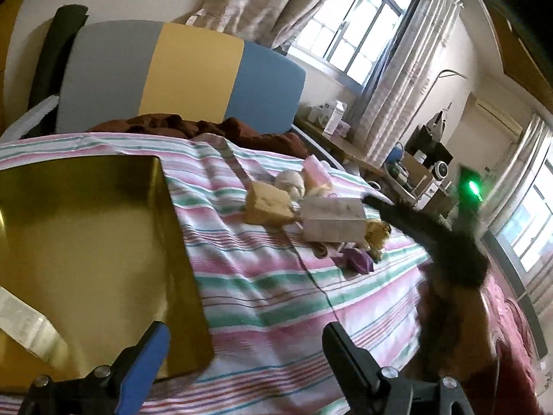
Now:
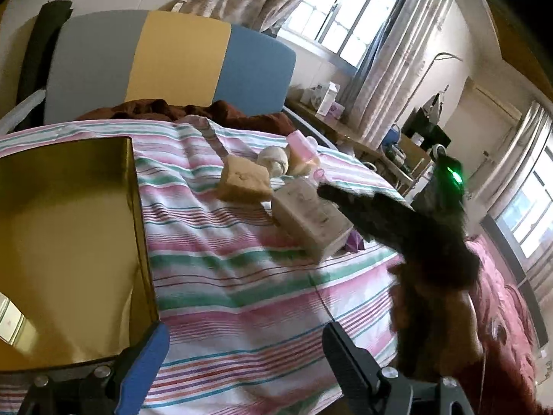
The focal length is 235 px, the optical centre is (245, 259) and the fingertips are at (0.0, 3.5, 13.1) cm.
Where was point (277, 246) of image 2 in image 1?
[299, 269]
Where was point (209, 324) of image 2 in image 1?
[241, 342]
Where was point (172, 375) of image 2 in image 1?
[211, 389]
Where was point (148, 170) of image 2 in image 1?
[174, 189]
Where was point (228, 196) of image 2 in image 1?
[254, 220]
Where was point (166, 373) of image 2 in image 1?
[205, 388]
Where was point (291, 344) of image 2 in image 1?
[314, 359]
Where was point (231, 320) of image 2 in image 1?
[260, 338]
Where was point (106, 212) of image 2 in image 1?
[129, 229]
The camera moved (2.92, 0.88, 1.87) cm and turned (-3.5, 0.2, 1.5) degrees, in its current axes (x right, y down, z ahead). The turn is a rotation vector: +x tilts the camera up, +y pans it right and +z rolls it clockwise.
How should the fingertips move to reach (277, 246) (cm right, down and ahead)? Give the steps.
Same point in image 1: (299, 269)
Lens distortion: small
Corrected for the turn = (299, 269) rotated by (3.5, -0.2, -1.5) degrees = (298, 253)
Shift in x = 298 - 277 = 21 px
Pixels from centre = 298 - 245 = 53 px
Depth = (focal length * move right - pixels from centre * move ahead) / shift = (235 * 2.92 - 53 * 1.87) / 21 = (686.2 - 99.11) / 21 = 587.09 / 21 = 28.0 cm
Right of the camera = (x - centre x) * depth / focal length = (277 - 245) * 28.0 / 235 = 3.8 cm
Down from the camera = (y - centre y) * depth / focal length = (246 - 259) * 28.0 / 235 = -1.5 cm
Offset = (right, down, depth) - fingertips = (3.8, -1.5, 28.0) - (0.0, 3.5, 13.1) = (3.8, -5.0, 14.9) cm
Is that point where the fingertips would close? no
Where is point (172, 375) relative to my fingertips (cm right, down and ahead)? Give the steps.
Same point in image 1: (211, 389)
Lens distortion: too large to triangulate
Depth ~ 15.8 cm
Right of the camera ~ -5.5 cm
Down from the camera ~ 8.8 cm
Offset = (right, down, depth) - fingertips = (-5.5, 8.8, 15.8) - (0.0, 3.5, 13.1) = (-5.5, 5.3, 2.7) cm
Is that point where the fingertips would close? no
